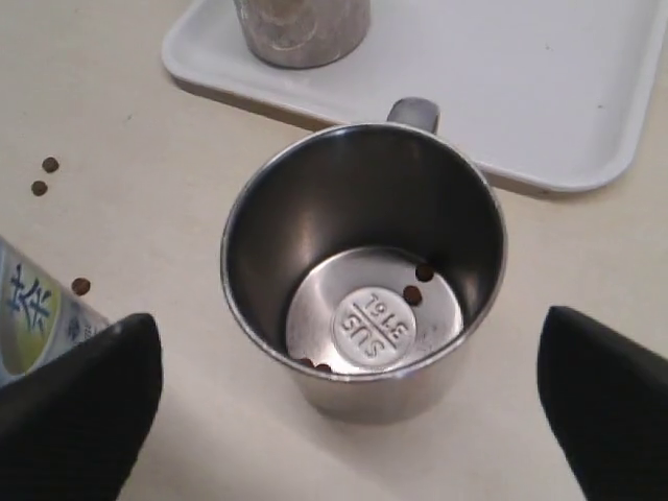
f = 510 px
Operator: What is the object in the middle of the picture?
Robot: It is a shiny metal mug with a handle.
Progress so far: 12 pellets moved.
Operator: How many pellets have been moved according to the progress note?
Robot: 12 pellets
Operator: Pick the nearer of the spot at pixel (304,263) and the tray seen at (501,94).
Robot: The spot at pixel (304,263)
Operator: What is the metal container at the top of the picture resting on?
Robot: It is resting on a white tray.
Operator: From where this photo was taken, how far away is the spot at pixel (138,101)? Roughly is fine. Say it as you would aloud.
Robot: Thirty-two centimetres
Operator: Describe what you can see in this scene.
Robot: A shiny metal mug stands on a light-coloured table, with a few small brown pellets inside it and more scattered on the table. Behind it is a white tray holding another metal container, and a can with printed writing is at the left. Two dark gripper fingers reach in from the lower left and right edges.
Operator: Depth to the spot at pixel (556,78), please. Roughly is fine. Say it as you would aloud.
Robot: Twenty-nine centimetres
